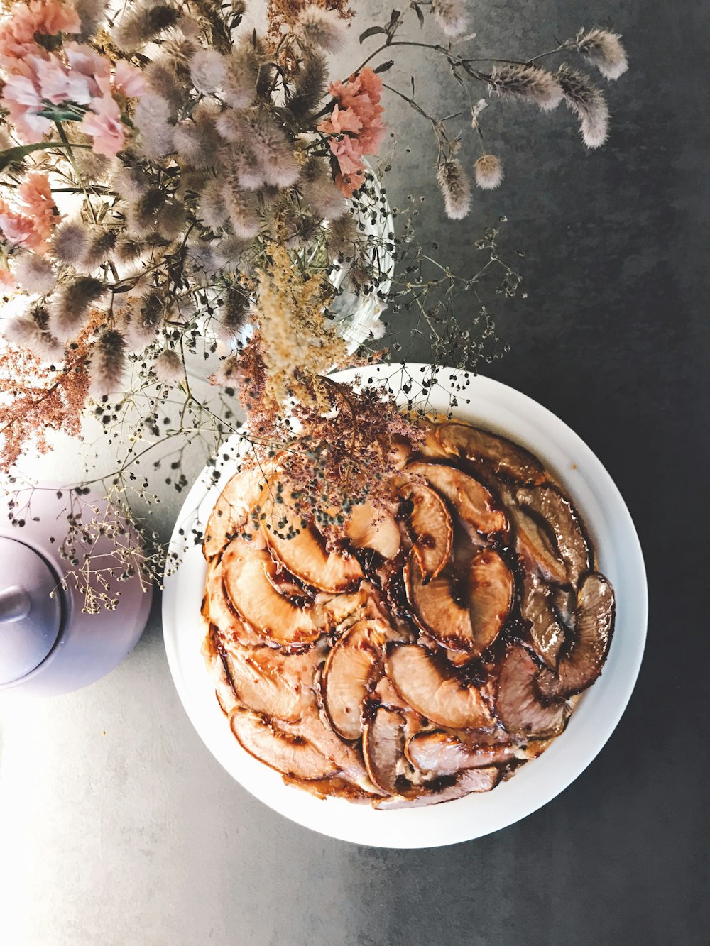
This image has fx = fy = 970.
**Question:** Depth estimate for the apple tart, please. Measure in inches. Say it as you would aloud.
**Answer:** Twenty-two inches

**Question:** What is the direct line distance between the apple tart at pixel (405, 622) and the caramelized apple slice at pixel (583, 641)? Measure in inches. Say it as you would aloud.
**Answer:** Four inches

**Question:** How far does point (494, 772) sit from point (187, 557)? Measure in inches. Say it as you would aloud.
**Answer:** Nine inches

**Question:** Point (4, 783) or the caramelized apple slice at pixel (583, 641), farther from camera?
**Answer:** Point (4, 783)

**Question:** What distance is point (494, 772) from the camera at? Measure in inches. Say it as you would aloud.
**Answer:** Twenty-two inches

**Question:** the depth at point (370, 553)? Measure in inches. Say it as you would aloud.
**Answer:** Twenty-two inches

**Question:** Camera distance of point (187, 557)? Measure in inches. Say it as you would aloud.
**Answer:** Twenty-three inches

